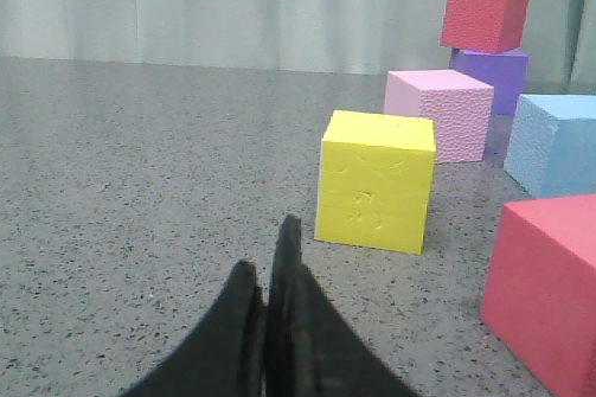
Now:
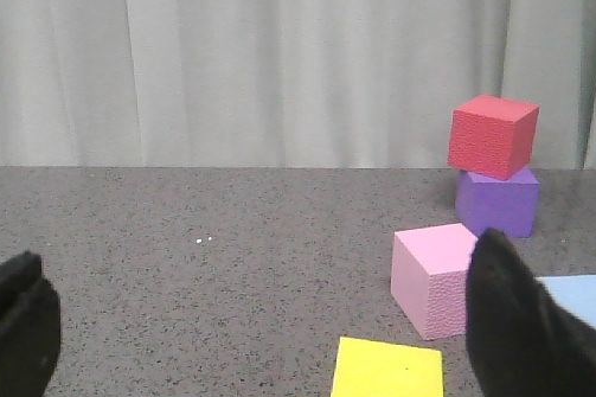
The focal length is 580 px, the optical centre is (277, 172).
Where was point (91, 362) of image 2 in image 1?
[85, 165]
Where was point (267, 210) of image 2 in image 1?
[261, 92]
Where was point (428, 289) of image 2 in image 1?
[419, 107]
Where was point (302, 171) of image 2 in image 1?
[296, 74]
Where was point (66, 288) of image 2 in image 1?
[60, 125]
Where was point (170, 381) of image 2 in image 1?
[163, 178]
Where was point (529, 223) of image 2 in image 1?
[517, 100]
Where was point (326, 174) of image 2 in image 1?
[320, 76]
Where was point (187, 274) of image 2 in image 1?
[181, 123]
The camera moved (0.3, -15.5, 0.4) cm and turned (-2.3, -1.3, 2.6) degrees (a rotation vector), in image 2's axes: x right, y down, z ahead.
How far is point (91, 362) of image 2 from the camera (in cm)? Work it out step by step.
Match in image 1: (85, 165)
Lens distortion: small
With the camera's turn undone = (85, 165) rotated by (2.3, 1.3, -2.6) degrees = (99, 150)
Parallax in y = 150 - 362 = -212 px
Pixels from centre = 150 - 172 = -22 px
Depth = (focal length * move down - pixels from centre * move ahead) / parallax = (580 * (-15.5) - (-22) * 0.4) / (-212) = (-8990 - (-8.8)) / (-212) = -8981.2 / (-212) = 42.4 cm
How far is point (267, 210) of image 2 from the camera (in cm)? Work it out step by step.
Match in image 1: (261, 92)
Lens distortion: small
With the camera's turn undone = (261, 92) rotated by (2.3, 1.3, -2.6) degrees = (270, 69)
Parallax in y = 69 - 210 = -141 px
Pixels from centre = 69 - 172 = -103 px
Depth = (focal length * move down - pixels from centre * move ahead) / parallax = (580 * (-15.5) - (-103) * 0.4) / (-141) = (-8990 - (-41.2)) / (-141) = -8948.8 / (-141) = 63.5 cm
